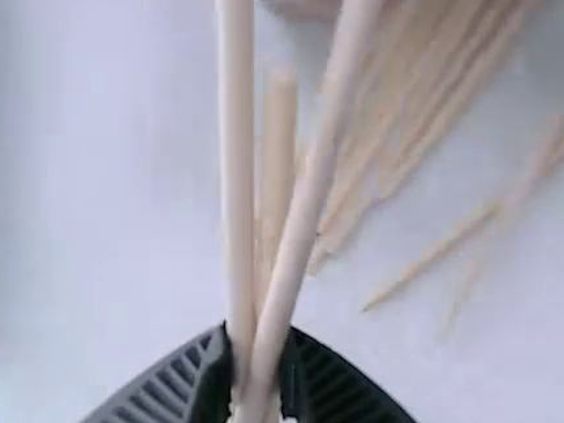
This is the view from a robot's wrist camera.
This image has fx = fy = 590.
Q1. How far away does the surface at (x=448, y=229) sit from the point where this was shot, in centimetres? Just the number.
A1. 24.8

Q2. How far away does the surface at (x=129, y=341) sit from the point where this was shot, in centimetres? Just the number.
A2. 36.0

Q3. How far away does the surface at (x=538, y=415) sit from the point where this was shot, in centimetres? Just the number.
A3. 24.0

